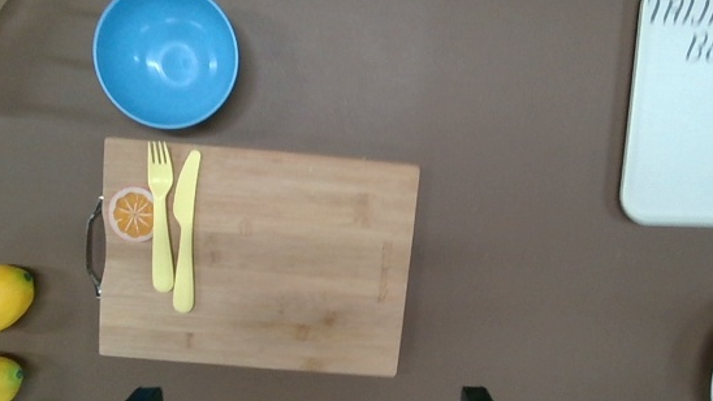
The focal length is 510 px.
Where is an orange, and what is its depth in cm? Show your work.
Position in the image: (130, 205)
Edge pixels: (130, 186), (130, 240)
Size in the image = 240 − 186 = 54 px
Actual size ≈ 5.6 cm
Depth = focal length × actual size / size in the image = 510 × 5.6 / 54 = 52.9 cm
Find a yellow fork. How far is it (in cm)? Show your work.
Position in the image: (160, 168)
Edge pixels: (160, 142), (162, 290)
Size in the image = √((162 − 160)² + (290 − 142)²) = 148 px
Actual size ≈ 15.6 cm
Depth = focal length × actual size / size in the image = 510 × 15.6 / 148 = 53.8 cm
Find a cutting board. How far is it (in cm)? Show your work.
Position in the image: (305, 235)
Edge pixels: (106, 246), (408, 271)
Size in the image = √((408 − 106)² + (271 − 246)²) = 303 px
Actual size ≈ 32.2 cm
Depth = focal length × actual size / size in the image = 510 × 32.2 / 303 = 54.2 cm
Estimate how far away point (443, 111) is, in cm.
54.2
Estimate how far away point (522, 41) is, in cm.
53.6
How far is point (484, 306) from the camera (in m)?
0.573
